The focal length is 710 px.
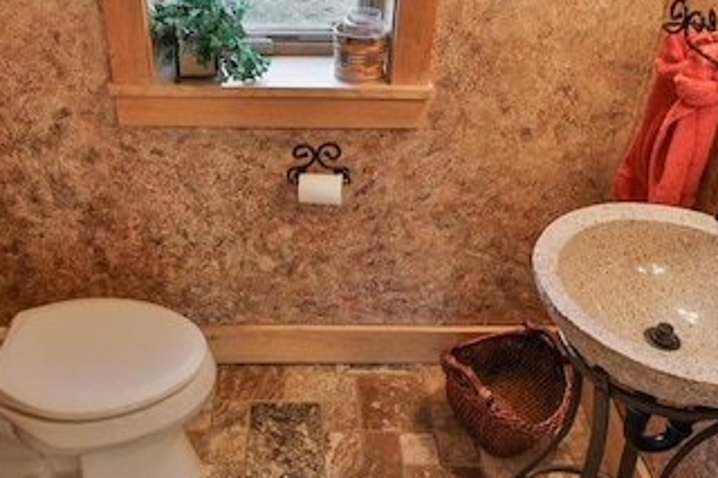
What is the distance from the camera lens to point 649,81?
5.78 ft

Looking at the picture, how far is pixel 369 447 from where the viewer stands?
1969 mm

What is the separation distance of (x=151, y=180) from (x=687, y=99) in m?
1.25

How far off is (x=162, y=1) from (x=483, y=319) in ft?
4.19

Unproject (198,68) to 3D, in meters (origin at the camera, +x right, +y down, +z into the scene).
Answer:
(-0.39, -0.41, 1.65)

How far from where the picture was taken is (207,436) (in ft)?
6.45

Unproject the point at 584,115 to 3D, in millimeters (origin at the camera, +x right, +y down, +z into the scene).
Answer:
(561, -313, 1805)

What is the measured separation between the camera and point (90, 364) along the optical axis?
1575 mm

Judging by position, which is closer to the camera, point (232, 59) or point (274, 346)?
point (232, 59)

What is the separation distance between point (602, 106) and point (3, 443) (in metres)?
1.69

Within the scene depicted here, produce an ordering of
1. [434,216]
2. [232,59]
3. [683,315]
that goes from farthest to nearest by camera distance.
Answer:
[434,216] → [232,59] → [683,315]

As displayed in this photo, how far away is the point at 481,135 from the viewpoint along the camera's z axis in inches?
71.1

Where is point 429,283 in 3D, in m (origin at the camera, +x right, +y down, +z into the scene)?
(0.20, 0.13, 2.07)

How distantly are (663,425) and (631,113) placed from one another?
2.52 feet

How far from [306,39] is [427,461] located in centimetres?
117

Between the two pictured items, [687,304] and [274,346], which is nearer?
[687,304]

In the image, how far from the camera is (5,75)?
1.60 m

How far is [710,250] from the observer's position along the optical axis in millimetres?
1364

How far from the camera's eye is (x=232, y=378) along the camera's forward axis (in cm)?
214

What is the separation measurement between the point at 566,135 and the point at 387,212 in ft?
1.63

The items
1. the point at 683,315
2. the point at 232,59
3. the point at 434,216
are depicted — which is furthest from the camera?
the point at 434,216

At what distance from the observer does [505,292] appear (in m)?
2.11

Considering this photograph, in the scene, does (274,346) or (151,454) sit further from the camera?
(274,346)
